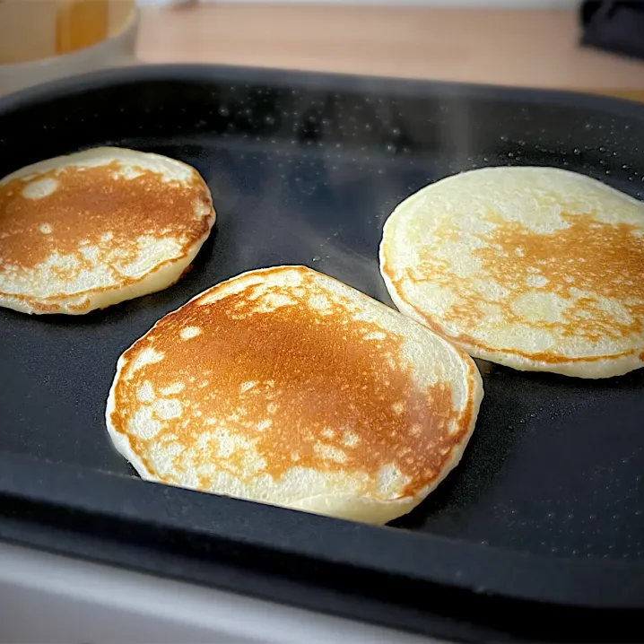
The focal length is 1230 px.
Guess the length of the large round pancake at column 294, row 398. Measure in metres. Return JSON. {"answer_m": 0.110}
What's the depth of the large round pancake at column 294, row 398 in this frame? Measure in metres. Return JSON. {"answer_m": 0.370}
